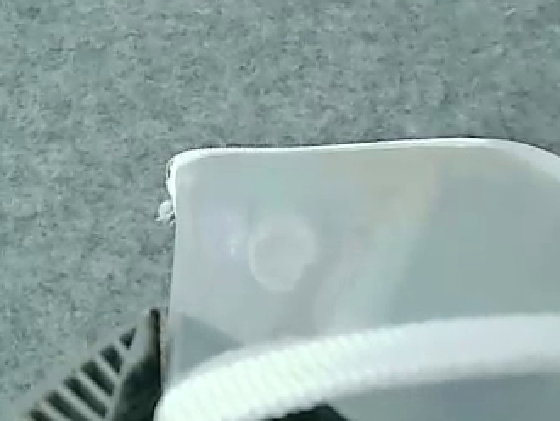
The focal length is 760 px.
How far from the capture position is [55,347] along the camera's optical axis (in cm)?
26.7

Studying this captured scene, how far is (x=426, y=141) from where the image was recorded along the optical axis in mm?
281

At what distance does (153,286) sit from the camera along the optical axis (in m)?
0.27

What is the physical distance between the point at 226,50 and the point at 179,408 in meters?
0.22

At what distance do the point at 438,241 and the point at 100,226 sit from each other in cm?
12.2

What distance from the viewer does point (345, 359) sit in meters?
0.11

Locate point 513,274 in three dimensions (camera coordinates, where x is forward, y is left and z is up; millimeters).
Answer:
(253, -76, -21)

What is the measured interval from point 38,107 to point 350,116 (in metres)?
0.12

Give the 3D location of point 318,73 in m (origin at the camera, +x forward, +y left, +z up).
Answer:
(0.300, -0.015, 0.052)

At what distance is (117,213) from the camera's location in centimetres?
28.4

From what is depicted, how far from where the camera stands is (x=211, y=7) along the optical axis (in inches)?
12.33

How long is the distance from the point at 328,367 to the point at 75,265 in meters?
0.19

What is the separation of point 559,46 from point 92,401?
0.812ft

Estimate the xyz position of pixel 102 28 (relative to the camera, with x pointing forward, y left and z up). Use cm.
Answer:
(31.3, 7.2, 7.4)

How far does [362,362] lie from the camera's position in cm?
11.1

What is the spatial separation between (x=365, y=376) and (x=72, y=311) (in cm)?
18.5

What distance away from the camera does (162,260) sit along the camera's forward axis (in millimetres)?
276

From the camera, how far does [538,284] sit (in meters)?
0.25
